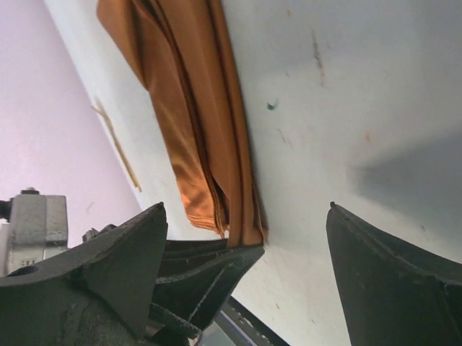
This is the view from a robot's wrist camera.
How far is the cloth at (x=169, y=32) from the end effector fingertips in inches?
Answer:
6.0
